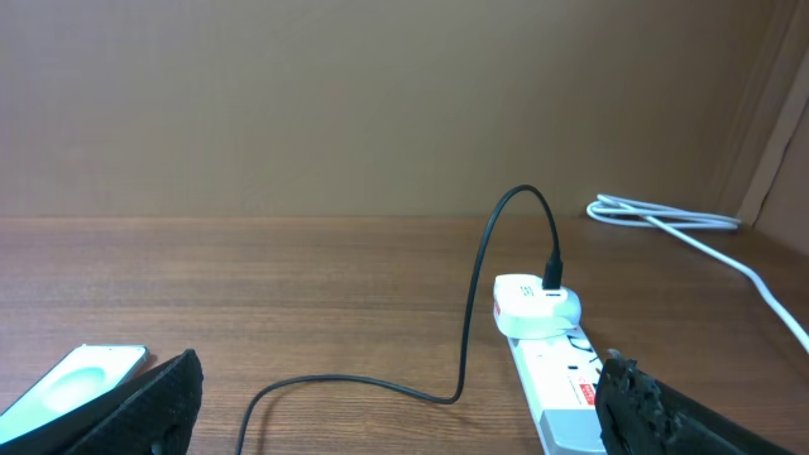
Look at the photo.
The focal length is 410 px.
Prompt: In the direction the gripper is pointing, how far off is the phone? Answer in a sentence.
Response: Moving straight along its axis, the tool tip reaches the level of the phone after 18.9 centimeters.

Prompt: How far is the phone laterally from where the fingertips are? Answer in a sentence.
Response: Compared with the fingertips, the phone sits off to the side by 25.5 centimeters left.

